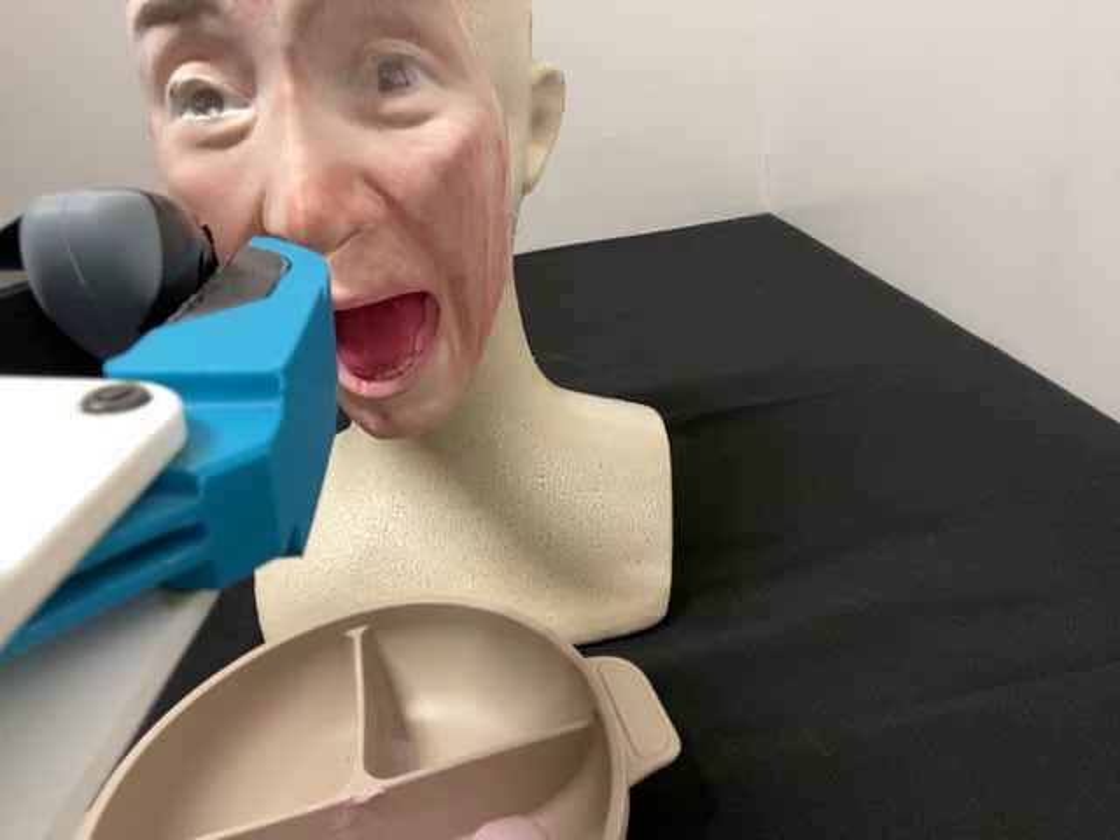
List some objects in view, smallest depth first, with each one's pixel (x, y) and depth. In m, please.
- mannequin head: [399, 142]; 0.227 m
- beige divided plate: [431, 720]; 0.309 m

